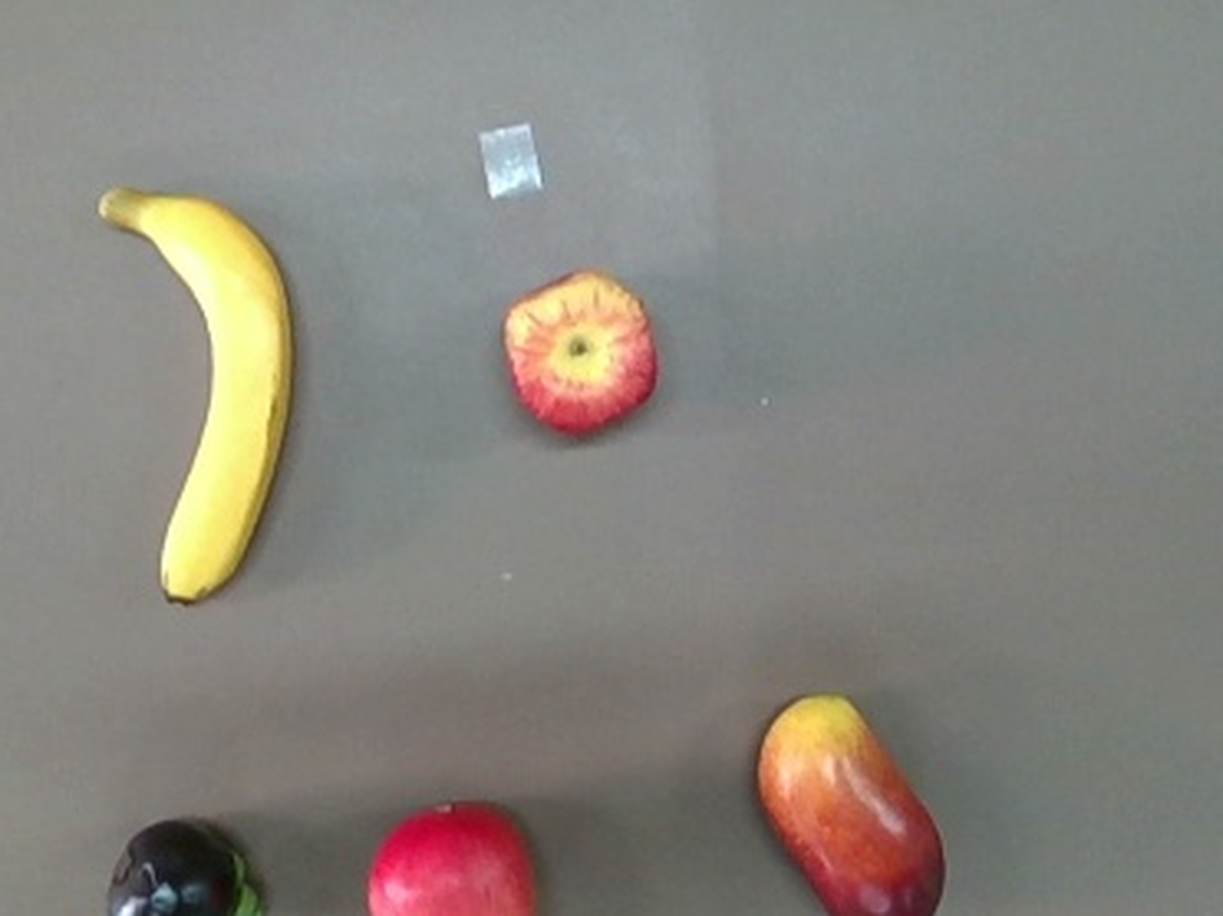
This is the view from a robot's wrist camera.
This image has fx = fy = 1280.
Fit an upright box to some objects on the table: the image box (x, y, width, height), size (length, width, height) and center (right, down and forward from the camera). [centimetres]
yellow banana: [99, 188, 194, 415]; [18.8, 7.6, 3.0]; [-17.9, -3.4, 57.2] cm

